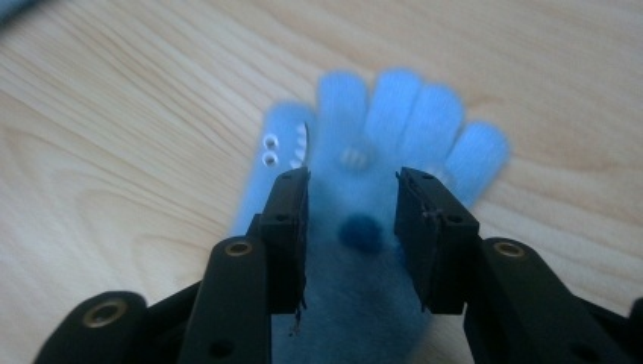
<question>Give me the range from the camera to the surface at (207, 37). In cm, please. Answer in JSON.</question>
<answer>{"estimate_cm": 15.5}</answer>
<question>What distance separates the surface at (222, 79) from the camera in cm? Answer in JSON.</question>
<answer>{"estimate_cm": 14.5}</answer>
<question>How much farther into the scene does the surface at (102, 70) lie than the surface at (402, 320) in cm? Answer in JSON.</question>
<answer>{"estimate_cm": 4.4}</answer>
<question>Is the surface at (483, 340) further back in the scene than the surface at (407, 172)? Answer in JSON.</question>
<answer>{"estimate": false}</answer>
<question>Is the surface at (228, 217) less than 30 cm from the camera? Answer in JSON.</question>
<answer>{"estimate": true}</answer>
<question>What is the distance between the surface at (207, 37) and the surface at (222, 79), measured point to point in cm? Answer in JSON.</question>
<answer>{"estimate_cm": 2.7}</answer>
